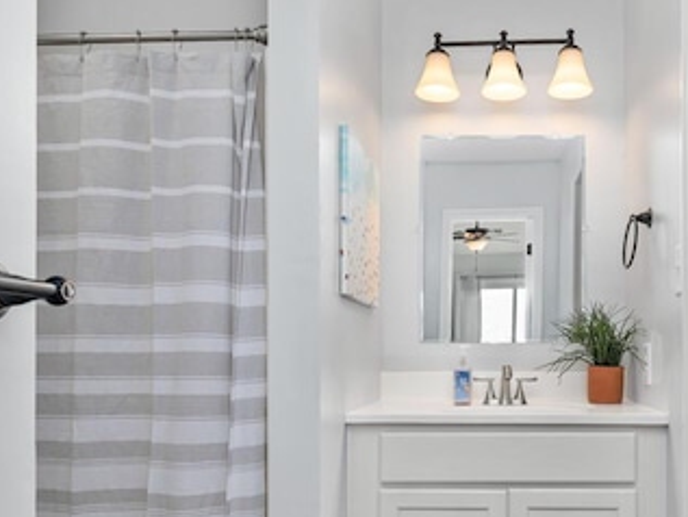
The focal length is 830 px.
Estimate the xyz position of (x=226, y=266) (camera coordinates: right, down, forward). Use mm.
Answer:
(-287, 23, 2173)

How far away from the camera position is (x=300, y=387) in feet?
6.60

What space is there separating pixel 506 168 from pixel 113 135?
1.51m

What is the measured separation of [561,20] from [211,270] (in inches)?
70.4

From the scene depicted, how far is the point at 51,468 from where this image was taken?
86.2 inches

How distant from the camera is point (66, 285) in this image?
0.77 metres

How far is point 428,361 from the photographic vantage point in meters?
3.14

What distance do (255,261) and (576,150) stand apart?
4.98ft

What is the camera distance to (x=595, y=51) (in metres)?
3.12

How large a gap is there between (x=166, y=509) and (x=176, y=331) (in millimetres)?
442

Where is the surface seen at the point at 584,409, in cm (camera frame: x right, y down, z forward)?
(75, 47, 251)

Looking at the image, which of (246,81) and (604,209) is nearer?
(246,81)

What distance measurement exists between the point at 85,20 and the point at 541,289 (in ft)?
6.03

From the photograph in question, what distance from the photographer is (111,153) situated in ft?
7.38

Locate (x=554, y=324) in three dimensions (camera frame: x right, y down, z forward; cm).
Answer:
(80, 25, 308)

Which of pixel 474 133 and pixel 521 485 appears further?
pixel 474 133

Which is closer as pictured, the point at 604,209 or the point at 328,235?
the point at 328,235

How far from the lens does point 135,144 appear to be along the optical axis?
226cm

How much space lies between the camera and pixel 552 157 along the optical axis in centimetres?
315

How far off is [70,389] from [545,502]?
1.31 meters

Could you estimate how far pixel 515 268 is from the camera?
10.3 ft
